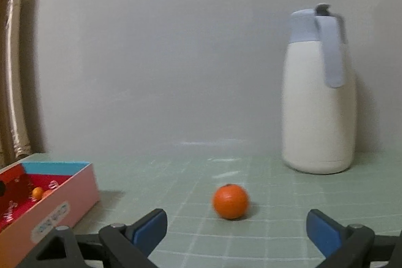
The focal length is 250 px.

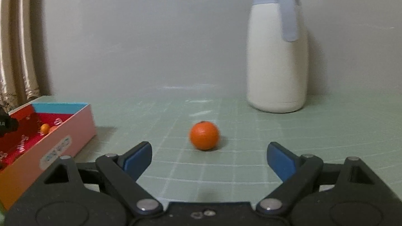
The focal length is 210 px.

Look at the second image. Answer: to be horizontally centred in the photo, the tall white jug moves left.
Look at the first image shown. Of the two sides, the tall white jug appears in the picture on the right.
